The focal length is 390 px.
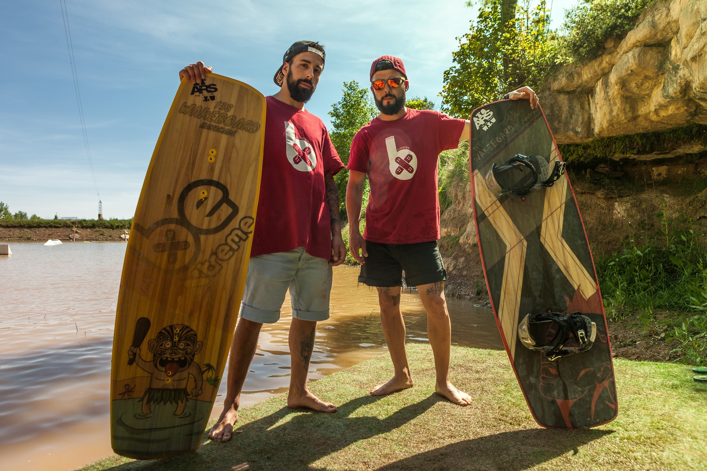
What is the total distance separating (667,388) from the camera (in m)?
2.23

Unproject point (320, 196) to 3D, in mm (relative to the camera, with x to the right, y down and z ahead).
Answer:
(-198, -233, 2309)

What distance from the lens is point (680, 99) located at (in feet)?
13.2

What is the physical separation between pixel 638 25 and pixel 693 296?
2.95 metres

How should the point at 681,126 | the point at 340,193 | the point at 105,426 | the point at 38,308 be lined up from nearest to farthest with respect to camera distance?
the point at 105,426 < the point at 681,126 < the point at 38,308 < the point at 340,193

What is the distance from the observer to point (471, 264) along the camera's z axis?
8.12 metres

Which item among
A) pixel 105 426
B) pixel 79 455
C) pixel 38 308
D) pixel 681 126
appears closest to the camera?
pixel 79 455

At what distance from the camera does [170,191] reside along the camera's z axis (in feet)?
6.52

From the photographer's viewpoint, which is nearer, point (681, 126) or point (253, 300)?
point (253, 300)

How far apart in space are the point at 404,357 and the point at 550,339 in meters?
0.91

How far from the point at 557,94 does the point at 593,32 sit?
36.7 inches

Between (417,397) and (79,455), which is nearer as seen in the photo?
(79,455)

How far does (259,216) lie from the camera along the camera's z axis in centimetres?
212

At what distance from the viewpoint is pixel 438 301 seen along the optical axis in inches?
92.3

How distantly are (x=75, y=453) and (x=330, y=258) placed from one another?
1.59 meters

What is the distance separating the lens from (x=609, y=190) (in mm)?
5793

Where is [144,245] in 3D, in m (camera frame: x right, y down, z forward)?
(-1.01, 0.05, 1.87)

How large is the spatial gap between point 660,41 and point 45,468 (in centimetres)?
604

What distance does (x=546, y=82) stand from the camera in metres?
5.86

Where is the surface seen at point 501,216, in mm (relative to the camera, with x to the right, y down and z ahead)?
(871, -112, 2285)

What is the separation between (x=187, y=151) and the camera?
2072 millimetres

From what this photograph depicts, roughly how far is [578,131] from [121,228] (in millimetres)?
55641
